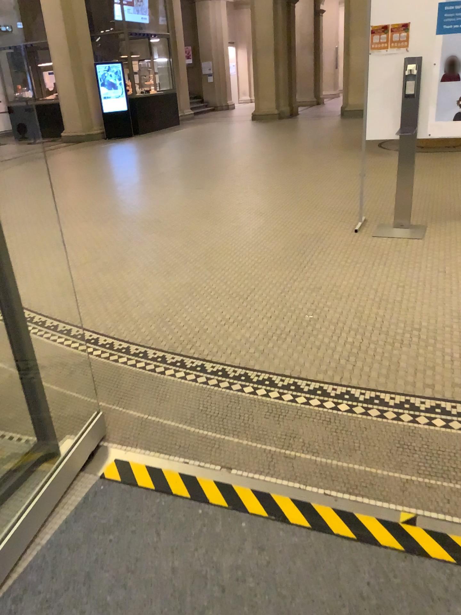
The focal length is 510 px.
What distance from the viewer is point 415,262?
367 centimetres

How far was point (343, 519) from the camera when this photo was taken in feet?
5.36

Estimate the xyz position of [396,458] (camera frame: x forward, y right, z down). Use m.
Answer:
(1.87, 0.61, 0.58)

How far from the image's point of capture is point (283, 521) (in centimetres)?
167

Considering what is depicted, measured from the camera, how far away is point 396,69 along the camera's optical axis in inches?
157

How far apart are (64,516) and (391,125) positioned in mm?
3758

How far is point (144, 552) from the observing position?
1.58 m

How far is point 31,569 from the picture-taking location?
155cm

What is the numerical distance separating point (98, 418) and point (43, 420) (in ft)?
0.70

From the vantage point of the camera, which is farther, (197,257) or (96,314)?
(197,257)

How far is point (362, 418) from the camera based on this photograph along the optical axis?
210 centimetres

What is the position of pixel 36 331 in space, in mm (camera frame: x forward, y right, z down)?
(3107, -1182, 188)

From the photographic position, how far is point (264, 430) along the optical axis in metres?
2.07

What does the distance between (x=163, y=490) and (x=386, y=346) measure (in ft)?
4.56

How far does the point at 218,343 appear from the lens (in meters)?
2.77

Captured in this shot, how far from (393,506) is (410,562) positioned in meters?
0.21

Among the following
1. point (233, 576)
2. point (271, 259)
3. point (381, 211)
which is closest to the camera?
point (233, 576)

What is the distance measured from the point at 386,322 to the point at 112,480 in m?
1.72

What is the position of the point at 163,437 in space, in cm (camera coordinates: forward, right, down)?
(208, -27, 56)

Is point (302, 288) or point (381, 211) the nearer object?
point (302, 288)

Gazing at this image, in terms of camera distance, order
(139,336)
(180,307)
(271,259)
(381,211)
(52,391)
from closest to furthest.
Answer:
1. (52,391)
2. (139,336)
3. (180,307)
4. (271,259)
5. (381,211)

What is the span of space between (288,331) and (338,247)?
1.50 m

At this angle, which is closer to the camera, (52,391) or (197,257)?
(52,391)
